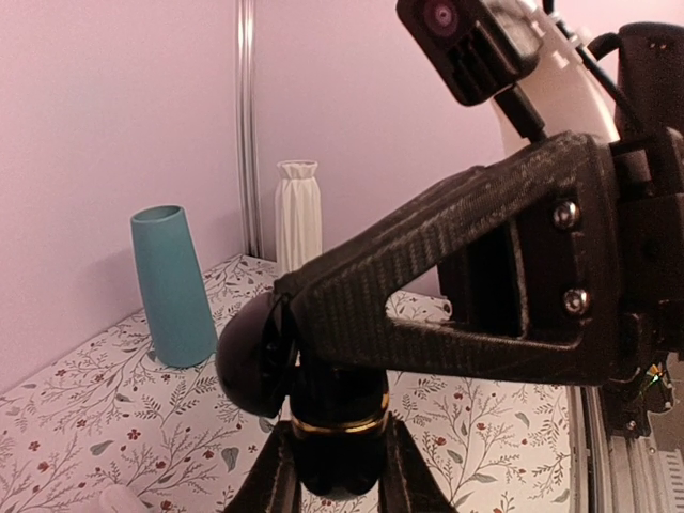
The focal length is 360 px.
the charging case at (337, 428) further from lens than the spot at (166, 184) no
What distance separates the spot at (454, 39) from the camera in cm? ~10.2 cm
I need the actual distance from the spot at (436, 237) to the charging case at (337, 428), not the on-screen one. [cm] ~4.4 cm
